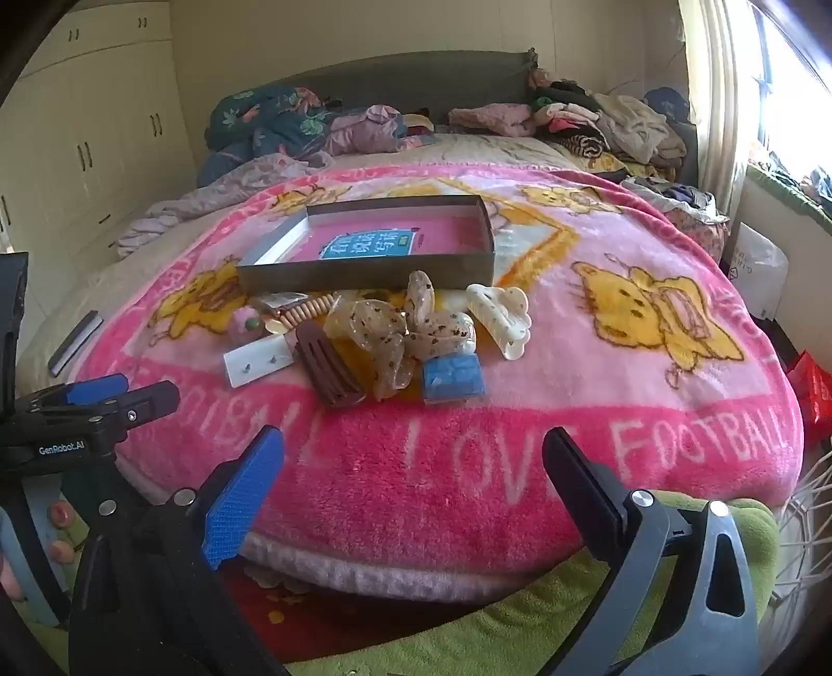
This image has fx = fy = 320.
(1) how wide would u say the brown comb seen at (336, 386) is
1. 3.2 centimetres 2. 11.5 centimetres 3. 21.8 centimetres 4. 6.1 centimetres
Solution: 1
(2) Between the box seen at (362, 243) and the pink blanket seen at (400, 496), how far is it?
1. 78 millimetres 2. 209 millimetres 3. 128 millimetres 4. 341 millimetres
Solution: 4
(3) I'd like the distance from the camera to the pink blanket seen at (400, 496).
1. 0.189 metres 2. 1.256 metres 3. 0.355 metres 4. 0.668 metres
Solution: 1
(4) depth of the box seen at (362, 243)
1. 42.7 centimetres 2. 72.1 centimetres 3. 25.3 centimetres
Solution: 1
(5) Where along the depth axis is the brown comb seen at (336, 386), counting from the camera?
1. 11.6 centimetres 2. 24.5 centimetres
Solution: 2
